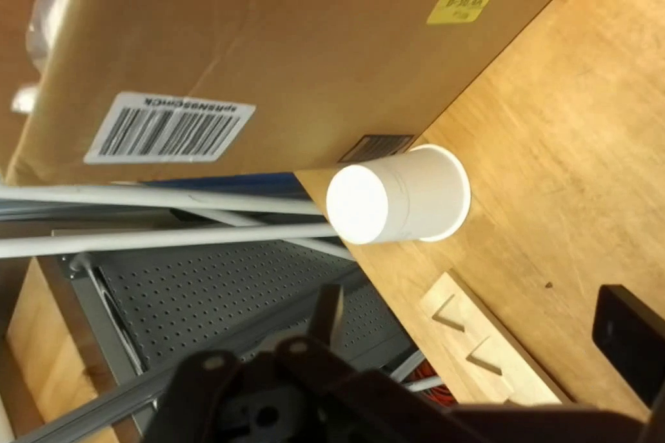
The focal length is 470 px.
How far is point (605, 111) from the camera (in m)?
0.35
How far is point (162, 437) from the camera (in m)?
0.08
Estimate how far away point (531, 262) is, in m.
0.40
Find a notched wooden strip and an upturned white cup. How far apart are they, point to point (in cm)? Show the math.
Notched wooden strip: at (492, 345), depth ≈ 41.7 cm
Upturned white cup: at (405, 194), depth ≈ 35.9 cm
Gap in the image plane ≈ 15.1 cm
Depth gap = 41.7 - 35.9 = 5.8 cm
Distance = √(gap in the image plane² + depth gap²) = √(15.1² + 5.8²) = 16.2 cm
